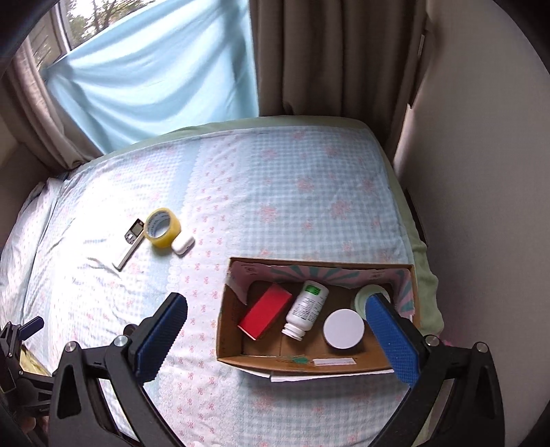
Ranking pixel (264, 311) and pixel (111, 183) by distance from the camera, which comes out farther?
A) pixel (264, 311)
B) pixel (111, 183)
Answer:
B
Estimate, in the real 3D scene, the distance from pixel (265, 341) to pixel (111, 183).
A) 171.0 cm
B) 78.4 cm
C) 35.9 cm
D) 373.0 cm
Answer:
B
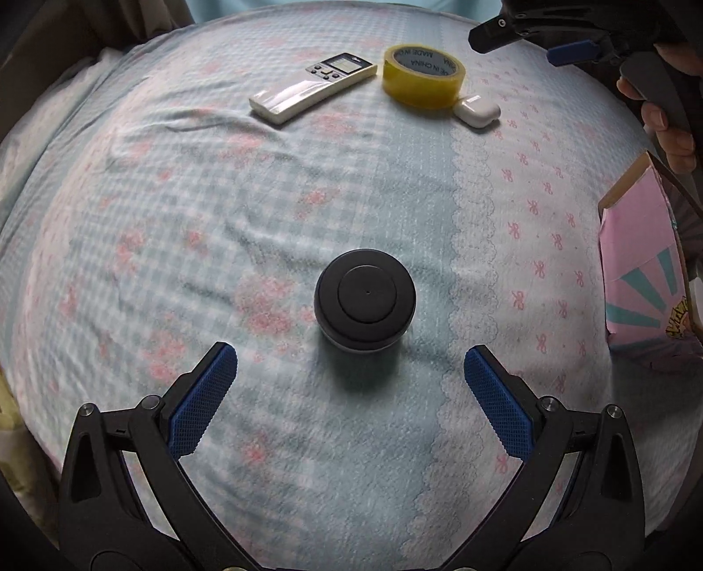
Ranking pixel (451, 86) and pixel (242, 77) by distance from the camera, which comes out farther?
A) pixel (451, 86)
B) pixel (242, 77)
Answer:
B
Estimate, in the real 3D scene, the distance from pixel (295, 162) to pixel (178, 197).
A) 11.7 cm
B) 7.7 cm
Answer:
A
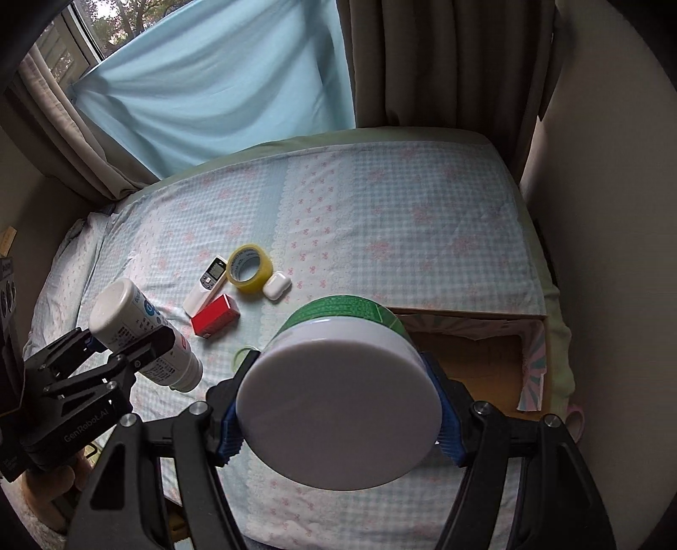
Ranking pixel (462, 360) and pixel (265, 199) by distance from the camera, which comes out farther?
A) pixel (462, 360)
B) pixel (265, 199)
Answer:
B
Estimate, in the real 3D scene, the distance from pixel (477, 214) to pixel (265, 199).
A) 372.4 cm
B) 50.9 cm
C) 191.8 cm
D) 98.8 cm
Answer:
B
